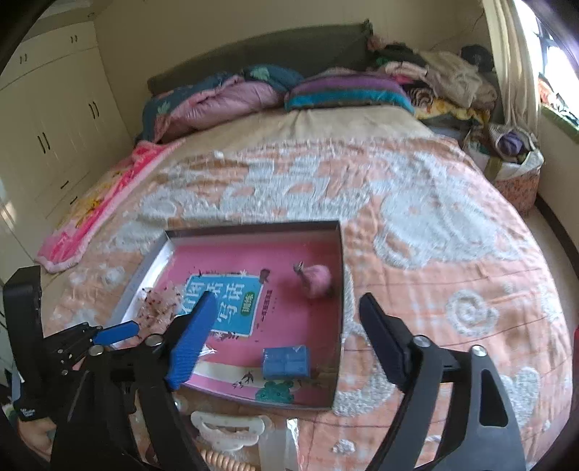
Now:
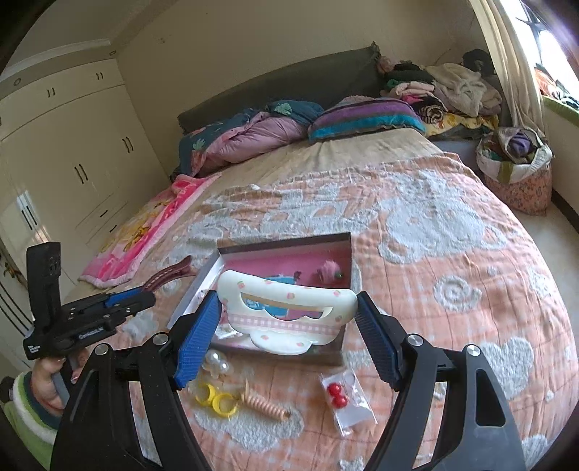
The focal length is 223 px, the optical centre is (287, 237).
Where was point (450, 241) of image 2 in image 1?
[460, 243]
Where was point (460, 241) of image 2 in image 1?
[471, 245]
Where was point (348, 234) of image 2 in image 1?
[336, 223]
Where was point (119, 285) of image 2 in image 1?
[67, 270]
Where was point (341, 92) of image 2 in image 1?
[325, 64]
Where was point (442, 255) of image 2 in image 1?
[452, 260]
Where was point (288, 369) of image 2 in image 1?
[257, 411]
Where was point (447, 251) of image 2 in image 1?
[457, 256]
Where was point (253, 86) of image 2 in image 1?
[230, 51]
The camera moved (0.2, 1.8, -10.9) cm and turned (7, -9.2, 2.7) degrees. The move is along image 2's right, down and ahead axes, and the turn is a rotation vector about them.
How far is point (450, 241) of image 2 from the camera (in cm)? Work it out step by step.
Same point in image 1: (460, 243)
Lens distortion: too large to triangulate
Depth by eye ≈ 31.3 cm
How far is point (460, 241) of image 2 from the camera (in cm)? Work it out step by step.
Same point in image 1: (471, 245)
Lens distortion: too large to triangulate
Depth by eye ≈ 30.3 cm
